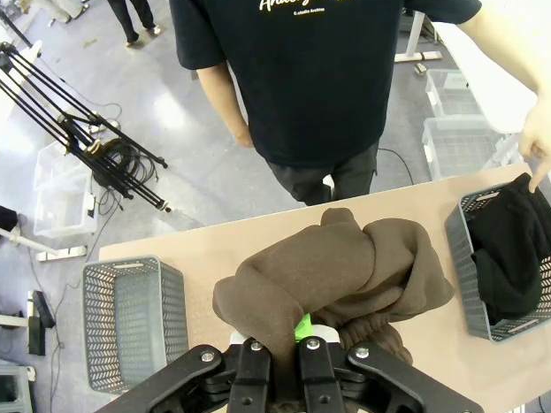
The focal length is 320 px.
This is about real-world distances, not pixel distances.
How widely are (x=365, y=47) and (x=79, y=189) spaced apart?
6.880 feet

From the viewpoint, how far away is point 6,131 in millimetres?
2496

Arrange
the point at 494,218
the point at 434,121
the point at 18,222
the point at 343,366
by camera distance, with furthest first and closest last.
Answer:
the point at 18,222 → the point at 434,121 → the point at 494,218 → the point at 343,366

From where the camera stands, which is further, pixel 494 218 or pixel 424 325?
pixel 424 325

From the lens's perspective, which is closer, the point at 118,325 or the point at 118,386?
the point at 118,386

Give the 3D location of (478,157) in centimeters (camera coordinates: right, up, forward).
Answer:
(114.1, 27.5, 154.0)

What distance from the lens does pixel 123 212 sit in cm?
184.7

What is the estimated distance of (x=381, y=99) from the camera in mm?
623

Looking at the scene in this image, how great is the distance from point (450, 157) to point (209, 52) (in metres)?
1.523

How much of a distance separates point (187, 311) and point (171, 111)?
1693mm

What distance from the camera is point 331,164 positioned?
804 millimetres

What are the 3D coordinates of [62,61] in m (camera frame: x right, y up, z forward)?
(-2.285, 1.555, 2.634)

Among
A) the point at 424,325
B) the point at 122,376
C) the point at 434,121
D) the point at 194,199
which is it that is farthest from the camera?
the point at 194,199

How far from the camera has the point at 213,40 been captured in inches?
18.67

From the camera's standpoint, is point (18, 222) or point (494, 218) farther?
point (18, 222)

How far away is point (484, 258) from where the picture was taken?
473 millimetres

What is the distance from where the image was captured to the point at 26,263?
1.882 meters

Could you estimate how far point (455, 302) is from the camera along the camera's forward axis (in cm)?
59.7

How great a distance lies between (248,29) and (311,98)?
188mm

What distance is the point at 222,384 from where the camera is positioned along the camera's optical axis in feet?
0.303

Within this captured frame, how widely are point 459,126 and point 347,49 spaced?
1430 millimetres

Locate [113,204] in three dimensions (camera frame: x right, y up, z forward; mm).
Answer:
(-1042, 12, 1882)

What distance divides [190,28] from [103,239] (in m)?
1.739
